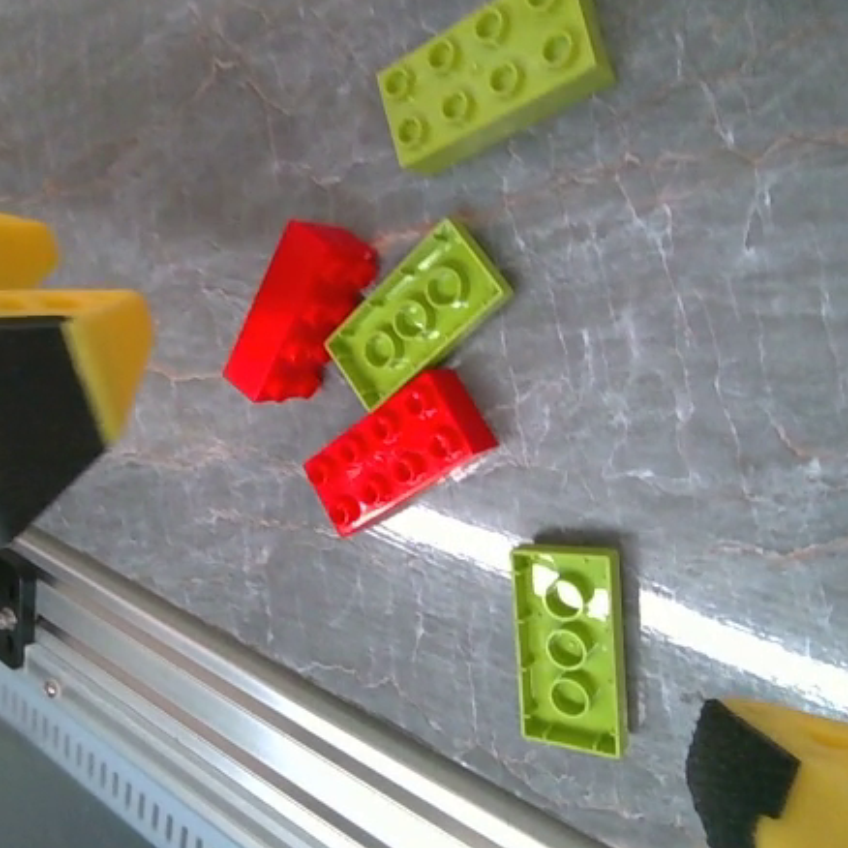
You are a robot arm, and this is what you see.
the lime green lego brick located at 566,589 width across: 33 millimetres
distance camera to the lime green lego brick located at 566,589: 236 millimetres
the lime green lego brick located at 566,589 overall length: 66 millimetres
